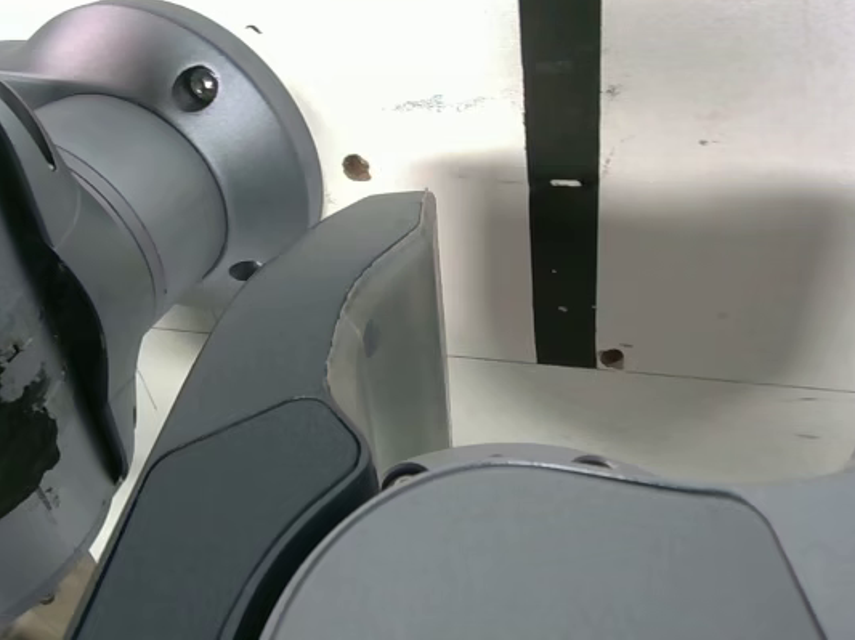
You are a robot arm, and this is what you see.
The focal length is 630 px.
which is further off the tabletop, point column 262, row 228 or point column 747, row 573 It's point column 747, row 573.
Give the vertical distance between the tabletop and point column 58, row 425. It's 3.7 inches up.
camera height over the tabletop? It's 6.5 inches up.
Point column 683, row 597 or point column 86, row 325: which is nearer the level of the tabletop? Point column 86, row 325 is lower.
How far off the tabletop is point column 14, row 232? It's 3.3 inches up.
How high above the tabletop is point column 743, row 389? Its height is 0.0 inches.
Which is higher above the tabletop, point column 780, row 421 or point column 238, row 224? Point column 238, row 224 is higher.
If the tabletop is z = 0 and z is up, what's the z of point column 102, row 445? Its height is 3.4 inches.
